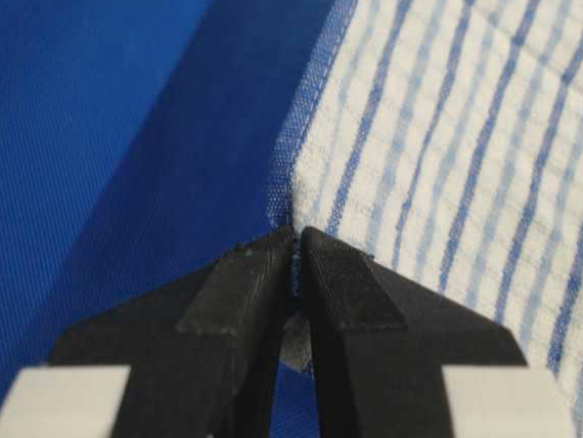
- estimated depth of the surface at (x=108, y=103) (m): 0.256
- proximity winner the surface at (x=539, y=298) vs the surface at (x=358, y=367): surface at (x=358, y=367)
- further back: the surface at (x=260, y=89) or the surface at (x=343, y=324): surface at (x=260, y=89)
